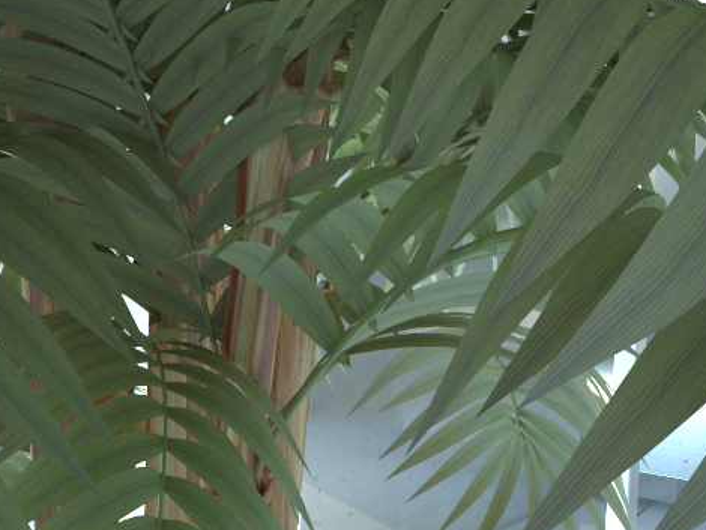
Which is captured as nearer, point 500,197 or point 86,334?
point 500,197

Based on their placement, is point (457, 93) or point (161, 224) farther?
point (161, 224)

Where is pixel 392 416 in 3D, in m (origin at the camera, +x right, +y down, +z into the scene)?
(0.06, 0.23, 1.99)

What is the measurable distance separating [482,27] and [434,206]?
8 cm

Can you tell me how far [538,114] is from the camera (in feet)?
0.74

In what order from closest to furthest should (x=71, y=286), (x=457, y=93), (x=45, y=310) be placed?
(x=71, y=286) → (x=457, y=93) → (x=45, y=310)

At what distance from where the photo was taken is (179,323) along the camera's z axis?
592 millimetres

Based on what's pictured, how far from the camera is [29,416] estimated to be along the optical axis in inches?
14.3

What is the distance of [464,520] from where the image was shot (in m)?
1.92

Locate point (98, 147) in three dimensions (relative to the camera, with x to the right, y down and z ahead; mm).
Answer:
(-91, -42, 488)

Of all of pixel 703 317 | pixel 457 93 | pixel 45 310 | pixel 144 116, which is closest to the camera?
pixel 703 317

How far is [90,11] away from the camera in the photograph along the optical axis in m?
0.47

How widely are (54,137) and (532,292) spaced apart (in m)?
0.28

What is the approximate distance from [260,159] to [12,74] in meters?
0.12

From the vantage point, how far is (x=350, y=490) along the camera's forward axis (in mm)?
2041

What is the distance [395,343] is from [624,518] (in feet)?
0.92

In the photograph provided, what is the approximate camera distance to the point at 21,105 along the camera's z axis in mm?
494

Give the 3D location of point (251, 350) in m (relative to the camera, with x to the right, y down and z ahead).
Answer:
(-0.04, 0.03, 0.52)

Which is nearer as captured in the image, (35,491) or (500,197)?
(500,197)

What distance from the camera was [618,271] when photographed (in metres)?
0.25

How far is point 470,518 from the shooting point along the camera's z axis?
1.92 metres

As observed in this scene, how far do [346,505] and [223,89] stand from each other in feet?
5.32

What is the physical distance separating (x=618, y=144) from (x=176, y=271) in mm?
343
